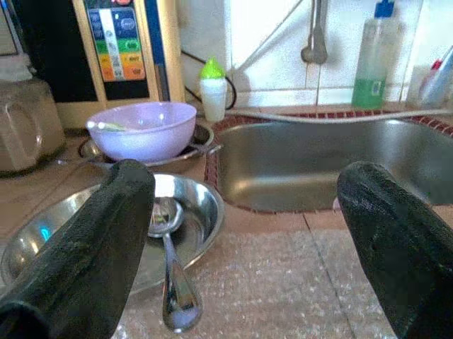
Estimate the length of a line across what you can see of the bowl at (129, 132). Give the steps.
Physical size ~ 12.1 cm
Edge pixels: (89, 132), (192, 132)
Size in the image = 192 - 89 = 103 px
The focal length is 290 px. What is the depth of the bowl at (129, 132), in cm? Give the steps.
Depth = focal length * physical size / size in the image = 290 * 12.1 / 103 = 34.1 cm
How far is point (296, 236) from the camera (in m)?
0.243
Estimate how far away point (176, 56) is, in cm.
45.3
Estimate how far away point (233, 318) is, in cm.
17.9
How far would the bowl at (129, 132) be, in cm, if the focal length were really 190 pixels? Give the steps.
Depth = focal length * physical size / size in the image = 190 * 12.1 / 103 = 22.3 cm
